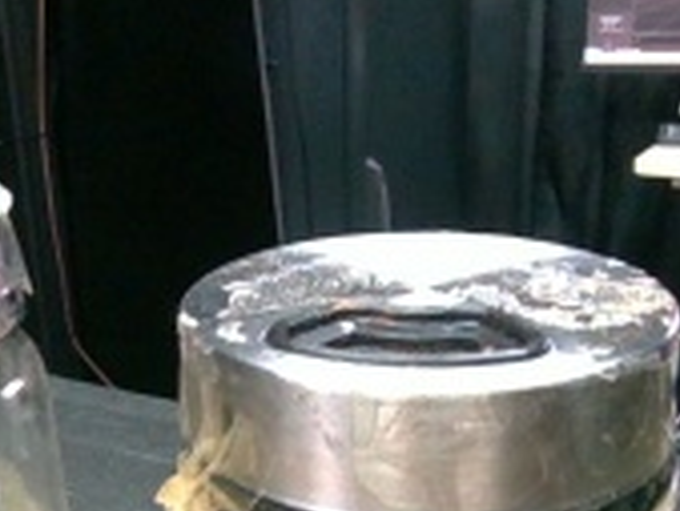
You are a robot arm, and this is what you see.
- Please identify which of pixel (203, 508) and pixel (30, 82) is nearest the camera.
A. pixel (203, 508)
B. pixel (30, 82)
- A
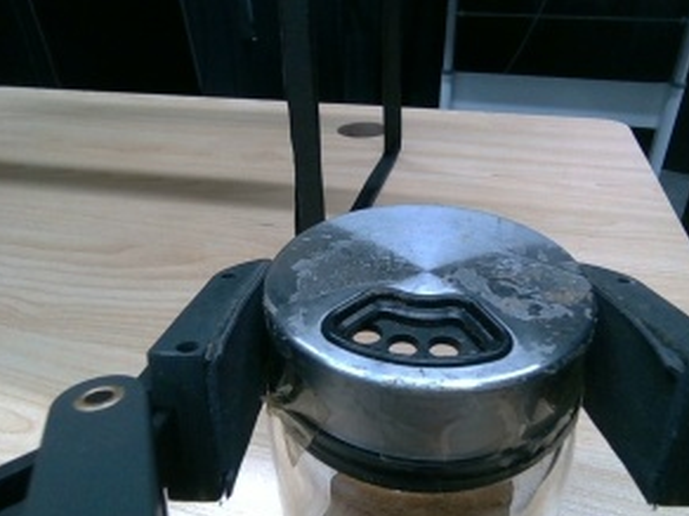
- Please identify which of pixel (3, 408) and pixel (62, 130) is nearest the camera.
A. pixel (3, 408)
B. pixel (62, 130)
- A
